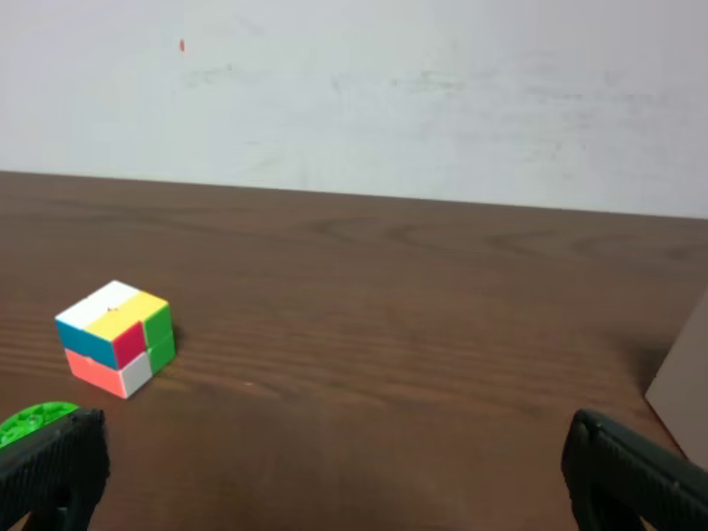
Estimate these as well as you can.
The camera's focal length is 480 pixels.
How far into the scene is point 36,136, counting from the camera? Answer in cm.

57.1cm

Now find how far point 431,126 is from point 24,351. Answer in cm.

46.1cm

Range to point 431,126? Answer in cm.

56.4cm

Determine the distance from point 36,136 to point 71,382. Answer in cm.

40.8cm

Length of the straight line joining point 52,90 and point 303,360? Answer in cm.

46.2cm

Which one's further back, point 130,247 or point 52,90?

Point 52,90

